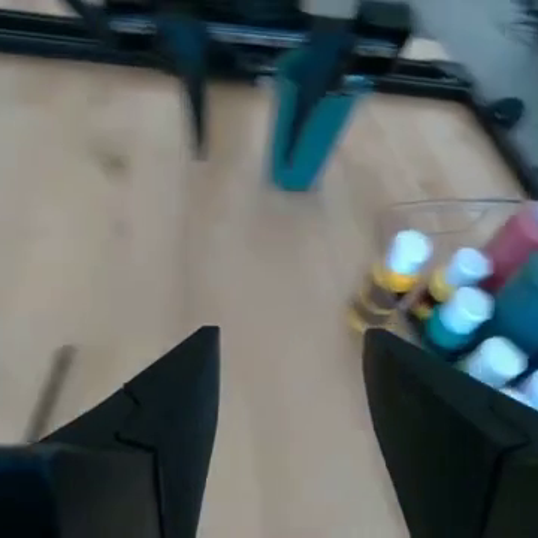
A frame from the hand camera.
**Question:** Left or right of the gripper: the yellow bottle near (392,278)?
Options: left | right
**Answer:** right

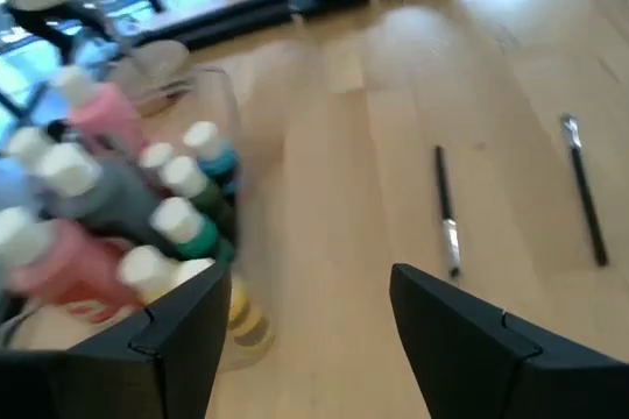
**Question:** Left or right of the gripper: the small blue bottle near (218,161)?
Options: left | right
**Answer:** left

